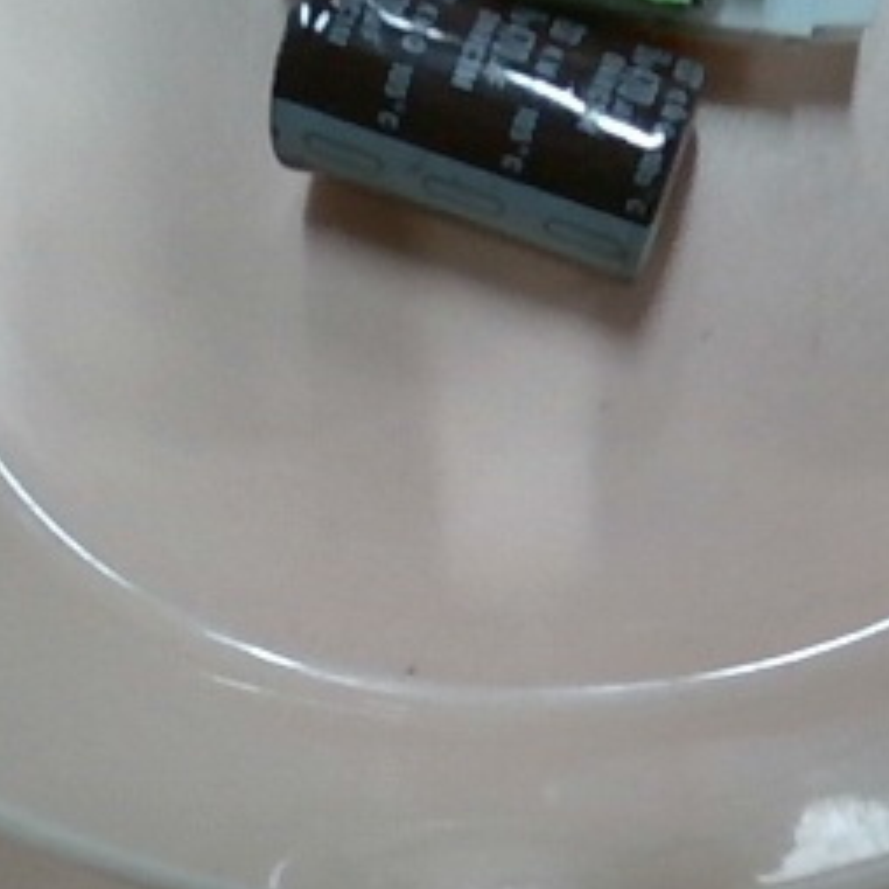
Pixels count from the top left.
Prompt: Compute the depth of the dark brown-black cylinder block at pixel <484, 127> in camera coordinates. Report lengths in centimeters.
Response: 18.4 cm.

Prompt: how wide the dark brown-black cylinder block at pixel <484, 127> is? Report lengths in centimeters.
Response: 3.0 cm.

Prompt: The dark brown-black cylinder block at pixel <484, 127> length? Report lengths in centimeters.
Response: 5.7 cm.

